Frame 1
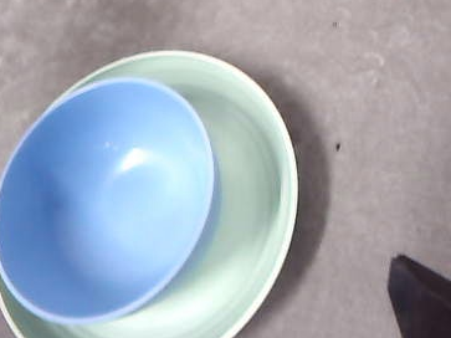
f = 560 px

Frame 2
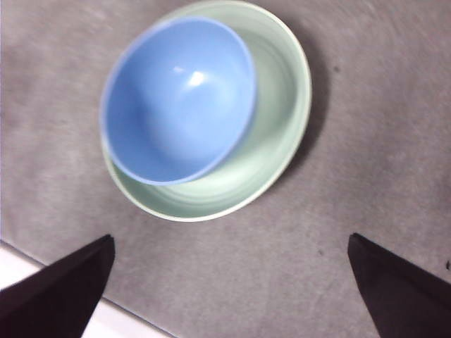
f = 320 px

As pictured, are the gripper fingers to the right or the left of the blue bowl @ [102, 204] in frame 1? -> Right
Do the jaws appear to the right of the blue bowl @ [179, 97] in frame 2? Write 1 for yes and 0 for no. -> 1
